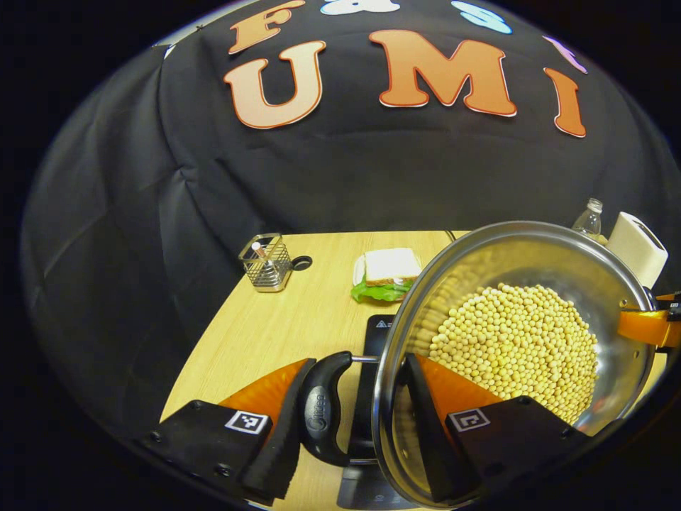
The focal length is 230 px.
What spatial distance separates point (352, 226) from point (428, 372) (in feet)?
1.763

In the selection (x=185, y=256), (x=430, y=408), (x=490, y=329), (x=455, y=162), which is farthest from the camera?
(x=185, y=256)

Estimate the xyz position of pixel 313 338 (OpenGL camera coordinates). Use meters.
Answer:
(-0.042, -0.144, -0.323)

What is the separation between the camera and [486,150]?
396mm

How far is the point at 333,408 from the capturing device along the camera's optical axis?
8.5cm

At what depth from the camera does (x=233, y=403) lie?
0.071 metres

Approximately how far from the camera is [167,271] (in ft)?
1.634

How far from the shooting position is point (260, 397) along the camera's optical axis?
81 millimetres

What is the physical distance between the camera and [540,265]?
0.515 ft

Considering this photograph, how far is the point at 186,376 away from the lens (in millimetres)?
258

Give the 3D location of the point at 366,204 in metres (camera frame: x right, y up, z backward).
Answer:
(0.065, 0.149, -0.563)

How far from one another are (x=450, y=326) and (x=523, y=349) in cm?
7.3

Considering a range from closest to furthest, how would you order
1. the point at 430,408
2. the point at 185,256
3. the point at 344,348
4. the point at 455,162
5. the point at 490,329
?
the point at 430,408 < the point at 490,329 < the point at 344,348 < the point at 455,162 < the point at 185,256

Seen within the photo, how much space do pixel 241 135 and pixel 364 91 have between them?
0.348 meters

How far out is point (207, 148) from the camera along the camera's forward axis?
0.531m

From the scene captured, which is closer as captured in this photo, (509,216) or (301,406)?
(301,406)

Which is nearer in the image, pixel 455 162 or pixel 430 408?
pixel 430 408

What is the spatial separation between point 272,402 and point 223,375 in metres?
0.277

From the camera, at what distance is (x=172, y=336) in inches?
19.07

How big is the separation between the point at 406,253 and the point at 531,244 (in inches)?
10.90

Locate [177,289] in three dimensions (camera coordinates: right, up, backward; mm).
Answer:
(-476, -111, -530)

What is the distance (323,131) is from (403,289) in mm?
435

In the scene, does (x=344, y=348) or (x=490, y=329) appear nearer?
(x=490, y=329)
